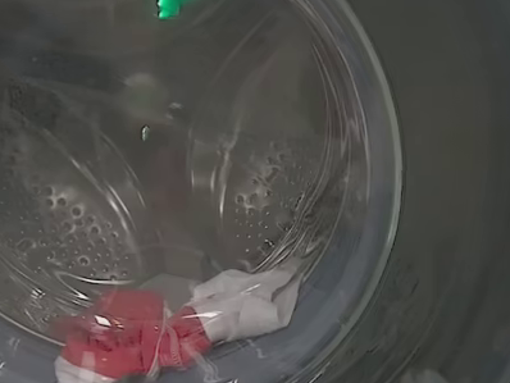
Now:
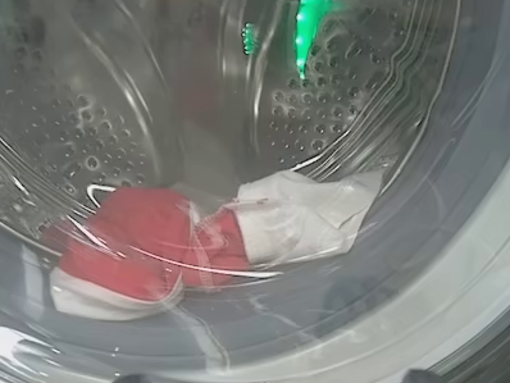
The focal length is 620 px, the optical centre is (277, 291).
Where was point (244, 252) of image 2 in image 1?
[205, 336]
